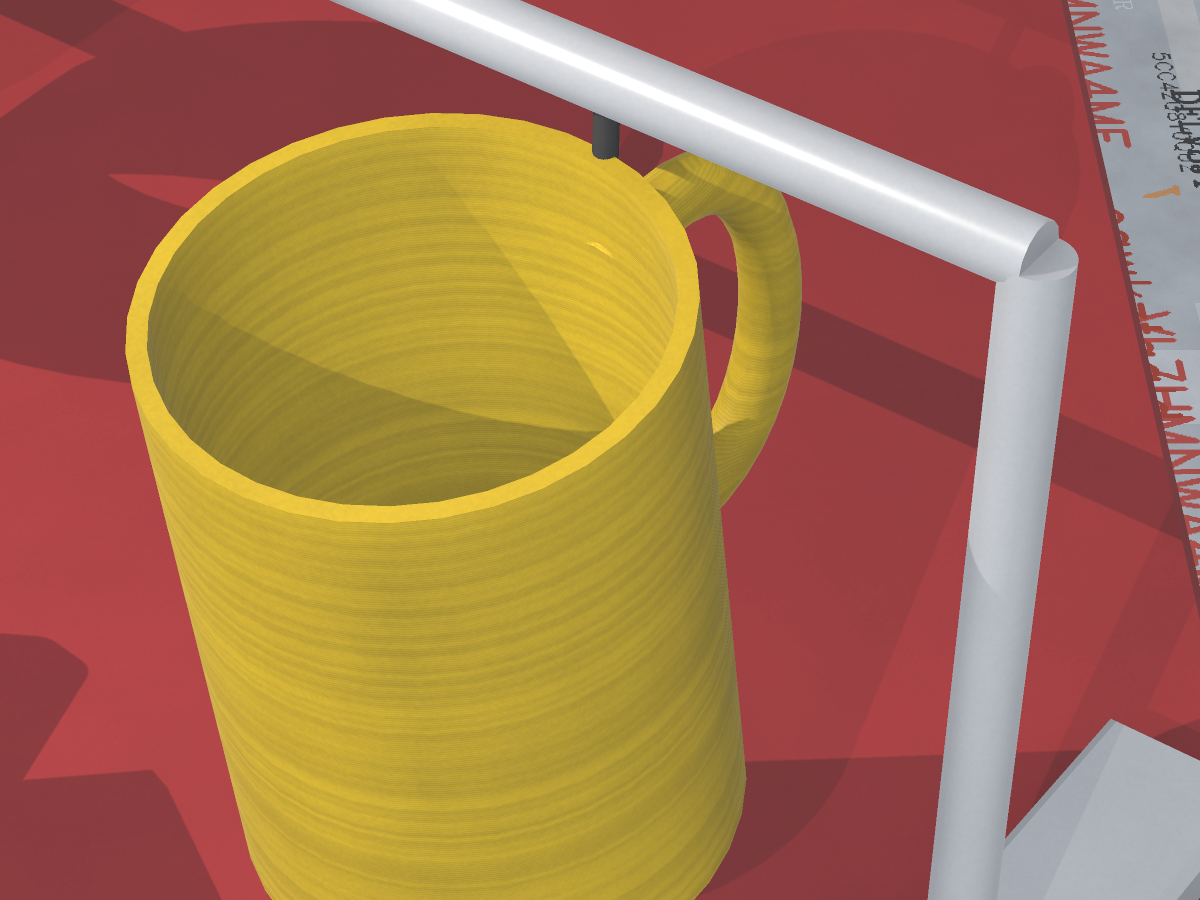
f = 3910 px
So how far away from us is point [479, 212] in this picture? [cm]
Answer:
57.6 centimeters
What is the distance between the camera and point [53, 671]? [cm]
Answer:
69.5 centimeters
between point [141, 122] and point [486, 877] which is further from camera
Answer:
Point [141, 122]
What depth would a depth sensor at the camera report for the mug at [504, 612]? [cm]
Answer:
52.8 centimeters
